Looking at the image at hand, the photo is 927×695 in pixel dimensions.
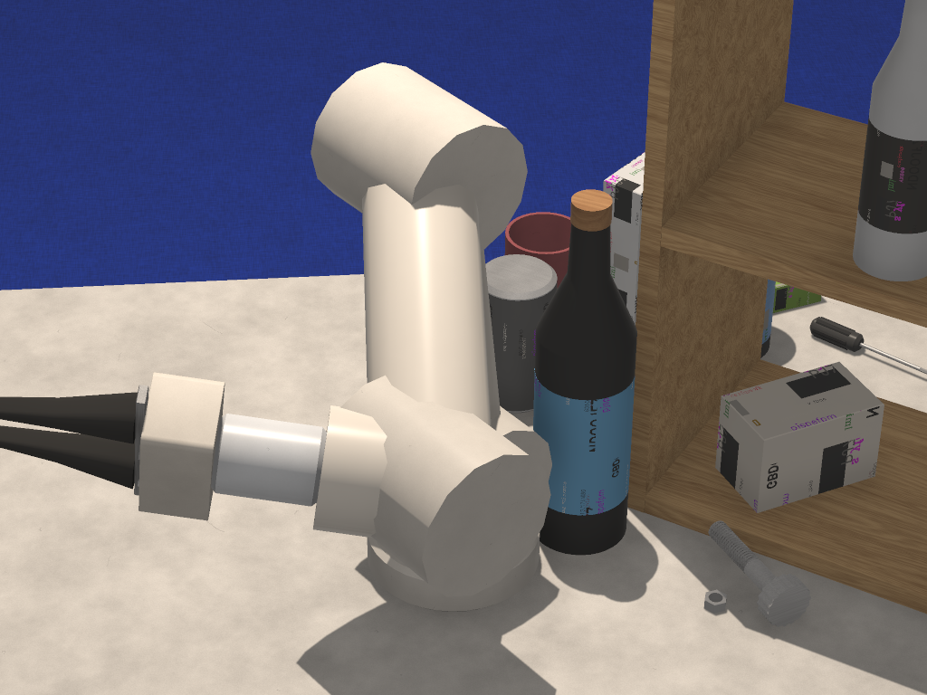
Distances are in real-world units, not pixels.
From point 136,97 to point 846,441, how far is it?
7.575ft

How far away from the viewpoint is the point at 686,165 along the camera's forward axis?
176.1 centimetres

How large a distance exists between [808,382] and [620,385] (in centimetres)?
19.8

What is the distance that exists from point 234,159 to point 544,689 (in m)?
2.18

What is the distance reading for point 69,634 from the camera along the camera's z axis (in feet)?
5.86

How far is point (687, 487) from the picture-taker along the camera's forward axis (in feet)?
6.26

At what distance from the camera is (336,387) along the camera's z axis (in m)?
2.05

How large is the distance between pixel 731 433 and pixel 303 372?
1.292 ft

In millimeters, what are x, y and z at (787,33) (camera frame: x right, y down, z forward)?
(253, -245, 1869)

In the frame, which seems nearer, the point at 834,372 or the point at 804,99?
the point at 834,372

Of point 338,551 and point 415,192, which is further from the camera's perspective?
point 338,551

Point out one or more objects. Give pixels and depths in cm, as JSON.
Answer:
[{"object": "nut", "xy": [716, 604], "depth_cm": 180.5}, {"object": "bottle", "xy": [586, 390], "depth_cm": 177.4}]

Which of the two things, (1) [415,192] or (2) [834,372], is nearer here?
(1) [415,192]

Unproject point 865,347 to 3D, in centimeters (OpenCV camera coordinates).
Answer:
(35.0, 0.0, 208.2)

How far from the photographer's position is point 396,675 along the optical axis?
1752mm

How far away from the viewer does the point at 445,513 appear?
4.710 ft

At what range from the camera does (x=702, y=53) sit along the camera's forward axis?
5.650 feet

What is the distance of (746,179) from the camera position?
181.1 centimetres
